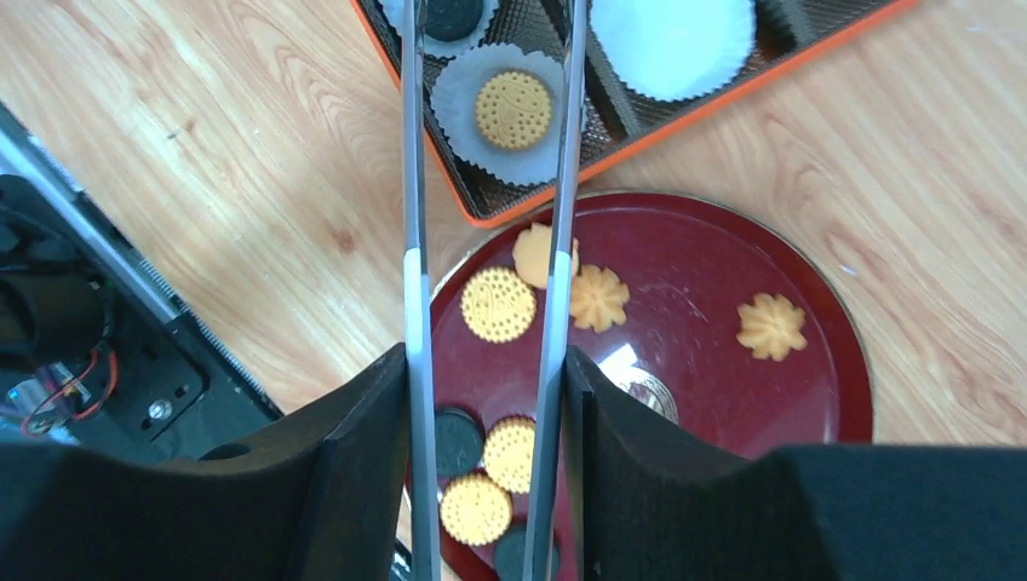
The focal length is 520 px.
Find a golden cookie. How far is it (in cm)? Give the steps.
Position in the image: (512, 109)
Edges: (485, 139), (541, 83)
Span in the image = √((541 − 485)² + (139 − 83)²) = 79 px
Real span ≈ 4.8 cm
Depth = focal length × real span ÷ span in the image = 520 × 4.8 ÷ 79 = 31.6 cm
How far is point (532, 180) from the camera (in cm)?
32.1
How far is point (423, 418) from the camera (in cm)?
12.4
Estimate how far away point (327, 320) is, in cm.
35.6
